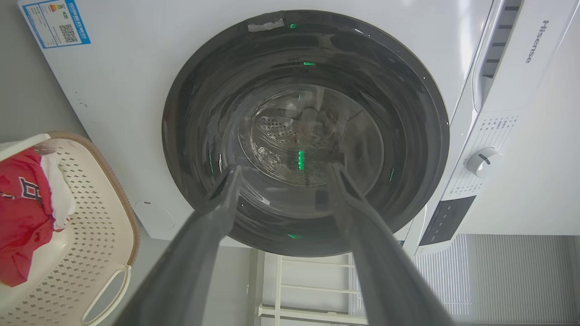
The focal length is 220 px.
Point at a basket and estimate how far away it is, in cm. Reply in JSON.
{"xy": [89, 252], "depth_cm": 44.2}
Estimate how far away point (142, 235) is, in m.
0.637
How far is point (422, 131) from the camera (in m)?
0.354
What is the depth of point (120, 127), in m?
0.448
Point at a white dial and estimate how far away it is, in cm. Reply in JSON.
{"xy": [484, 162], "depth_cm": 41.2}
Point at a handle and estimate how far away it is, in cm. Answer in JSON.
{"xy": [125, 268], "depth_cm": 43.1}
